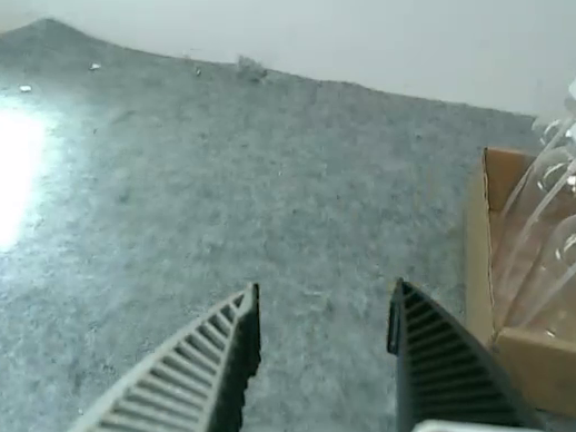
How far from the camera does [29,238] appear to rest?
0.356 m

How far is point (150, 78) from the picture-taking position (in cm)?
54.4

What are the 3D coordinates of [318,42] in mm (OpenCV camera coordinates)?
(34, -193, 557)

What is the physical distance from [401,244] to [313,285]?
83 millimetres

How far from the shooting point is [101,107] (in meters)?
0.493

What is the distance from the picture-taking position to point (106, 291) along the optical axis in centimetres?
32.4

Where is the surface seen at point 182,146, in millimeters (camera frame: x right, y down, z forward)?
(-95, -63, 459)

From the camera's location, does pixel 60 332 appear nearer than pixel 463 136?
Yes

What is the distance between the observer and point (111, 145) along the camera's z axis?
1.471ft

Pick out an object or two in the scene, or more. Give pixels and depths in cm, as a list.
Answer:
- box [548, 362]: 25.1 cm

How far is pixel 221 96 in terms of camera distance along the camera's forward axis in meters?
0.527

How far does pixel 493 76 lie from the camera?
52.3 centimetres

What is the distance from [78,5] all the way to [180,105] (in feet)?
0.759

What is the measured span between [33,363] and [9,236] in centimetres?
11.0

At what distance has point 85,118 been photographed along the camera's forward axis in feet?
1.563

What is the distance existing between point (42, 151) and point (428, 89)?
39.2cm

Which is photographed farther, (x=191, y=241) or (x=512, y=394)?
(x=191, y=241)

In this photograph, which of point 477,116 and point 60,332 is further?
point 477,116
